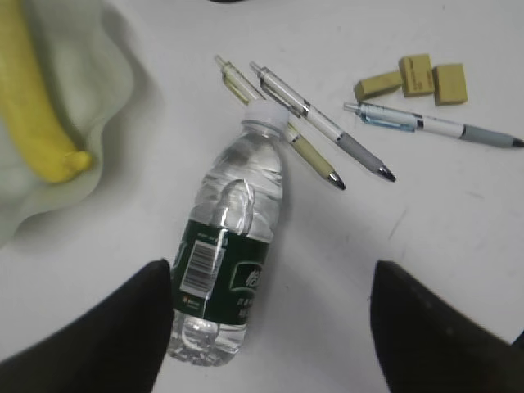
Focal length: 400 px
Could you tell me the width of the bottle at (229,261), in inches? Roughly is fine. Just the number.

2

